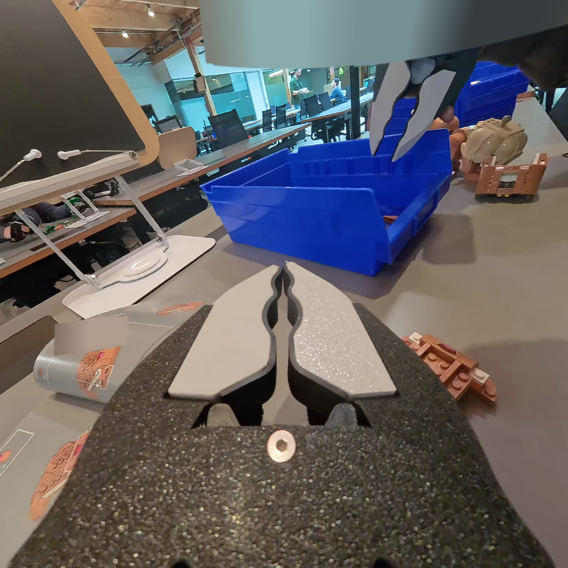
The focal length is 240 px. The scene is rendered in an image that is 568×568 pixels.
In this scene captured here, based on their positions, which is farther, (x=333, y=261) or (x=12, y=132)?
(x=12, y=132)

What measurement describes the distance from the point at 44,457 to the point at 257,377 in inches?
8.72

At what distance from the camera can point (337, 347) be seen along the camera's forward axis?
0.077 meters

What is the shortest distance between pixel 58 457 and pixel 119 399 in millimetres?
187

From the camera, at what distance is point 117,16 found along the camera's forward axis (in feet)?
15.975

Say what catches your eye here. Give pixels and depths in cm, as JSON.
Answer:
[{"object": "tan domed build", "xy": [491, 141], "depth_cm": 35.0}, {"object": "instruction booklet", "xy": [77, 369], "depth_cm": 18.9}, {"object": "small brown lego assembly", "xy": [451, 365], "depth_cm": 14.7}, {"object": "blue bin", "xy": [307, 221], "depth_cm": 25.8}, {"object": "white tablet stand", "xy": [138, 270], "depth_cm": 39.2}]

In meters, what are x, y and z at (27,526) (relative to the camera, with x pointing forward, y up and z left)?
(0.145, -0.147, 0.156)

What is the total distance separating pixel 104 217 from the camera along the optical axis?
4.727 ft

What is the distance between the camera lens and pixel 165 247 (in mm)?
459

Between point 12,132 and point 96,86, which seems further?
point 96,86

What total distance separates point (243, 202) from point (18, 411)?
317 millimetres

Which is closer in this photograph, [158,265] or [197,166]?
[158,265]

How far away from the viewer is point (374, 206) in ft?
0.650

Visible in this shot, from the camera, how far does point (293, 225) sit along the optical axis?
280 millimetres

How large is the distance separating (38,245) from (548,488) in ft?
6.155

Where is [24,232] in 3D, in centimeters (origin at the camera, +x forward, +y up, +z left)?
(147.8, 31.8, 161.0)

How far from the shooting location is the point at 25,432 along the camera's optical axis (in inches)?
7.63

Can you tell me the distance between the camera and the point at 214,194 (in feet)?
1.163
